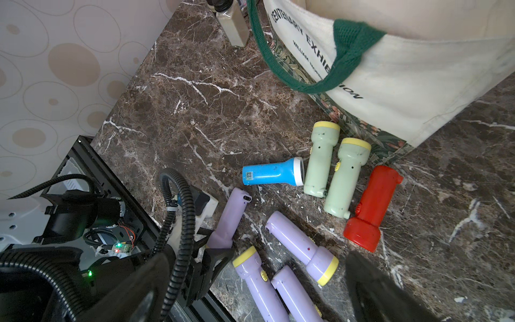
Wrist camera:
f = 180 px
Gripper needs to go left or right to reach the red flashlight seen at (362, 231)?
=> right
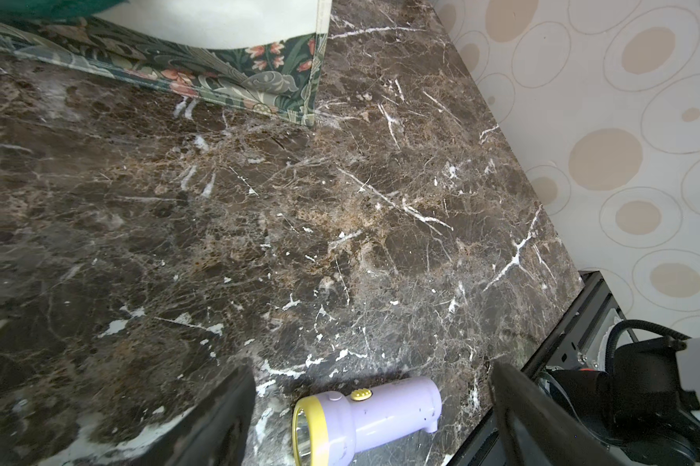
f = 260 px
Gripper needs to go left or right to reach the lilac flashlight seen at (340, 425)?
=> left
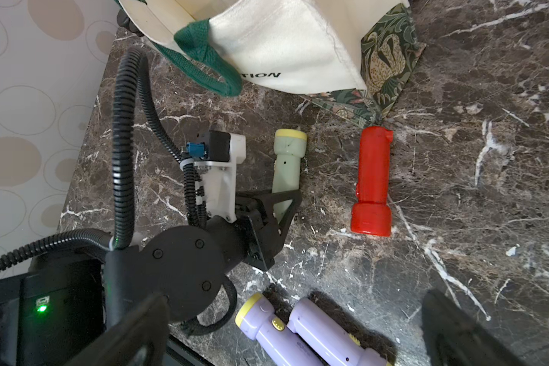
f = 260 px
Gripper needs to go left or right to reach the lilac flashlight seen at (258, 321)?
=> left
